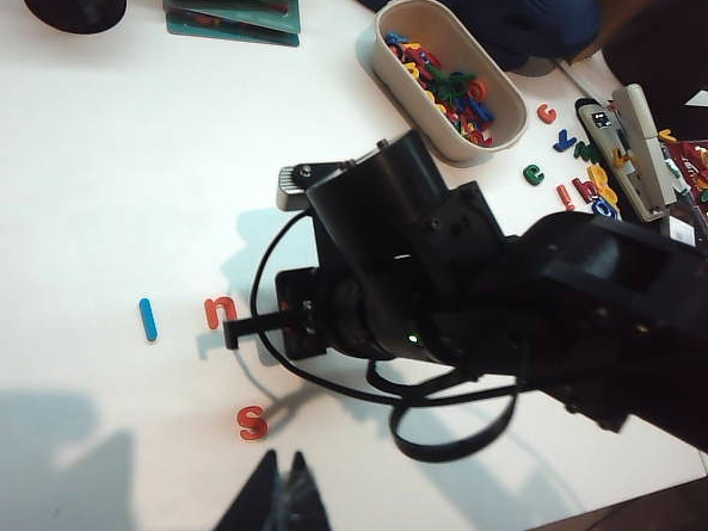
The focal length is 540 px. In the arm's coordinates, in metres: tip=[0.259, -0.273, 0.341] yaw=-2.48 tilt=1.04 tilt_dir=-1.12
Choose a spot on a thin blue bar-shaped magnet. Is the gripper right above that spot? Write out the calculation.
Thin blue bar-shaped magnet: pixel (147, 313)
Where the gripper would land: (157, 524)
Offset right in the image ≈ -0.032 m
Offset up in the image ≈ 0.136 m
Image right, in the arm's axes = (cos(yaw), sin(yaw)) = (cos(-2.48), sin(-2.48)) = (-0.789, -0.614)
Image up, in the arm's axes = (-sin(yaw), cos(yaw)) = (0.614, -0.789)
Move = offset right × image right + offset up × image up = -0.032 × (-0.789, -0.614) + 0.136 × (0.614, -0.789) = (0.109, -0.088) m
Goal = tip + move = (0.259, -0.273) + (0.109, -0.088) = (0.368, -0.361) m
Distance to move = √(0.109² + (-0.088)²) = 0.140 m
Lined up (within 0.02 m)? 0.140 ≥ 0.02, so no
